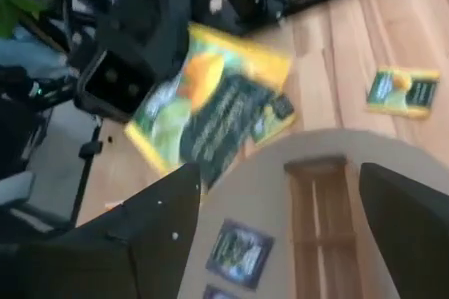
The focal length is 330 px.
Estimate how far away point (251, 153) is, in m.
0.473
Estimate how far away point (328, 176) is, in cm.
38.6
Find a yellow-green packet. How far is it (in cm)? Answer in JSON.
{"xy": [403, 87], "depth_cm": 41.9}
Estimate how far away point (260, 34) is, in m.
0.588
